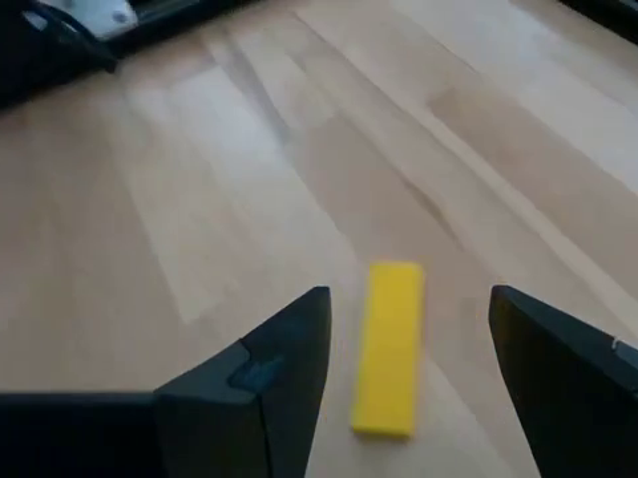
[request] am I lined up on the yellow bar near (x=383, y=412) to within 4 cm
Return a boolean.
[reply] False
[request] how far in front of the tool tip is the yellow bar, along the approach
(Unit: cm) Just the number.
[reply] 4.1
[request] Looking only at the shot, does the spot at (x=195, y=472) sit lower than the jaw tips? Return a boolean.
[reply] True
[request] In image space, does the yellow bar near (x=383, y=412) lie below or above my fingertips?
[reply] Below
